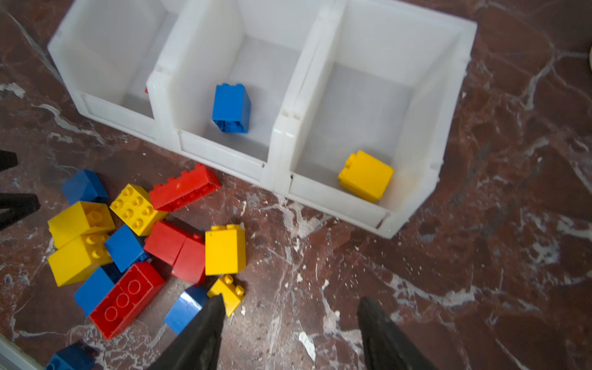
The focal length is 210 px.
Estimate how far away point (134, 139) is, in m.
0.265
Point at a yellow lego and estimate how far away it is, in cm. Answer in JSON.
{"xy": [132, 207], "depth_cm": 23.0}
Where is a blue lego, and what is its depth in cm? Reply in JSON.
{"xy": [192, 301], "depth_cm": 19.8}
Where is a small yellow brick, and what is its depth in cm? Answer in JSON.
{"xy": [225, 239], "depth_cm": 20.5}
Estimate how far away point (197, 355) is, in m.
0.069
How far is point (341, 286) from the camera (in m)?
0.221
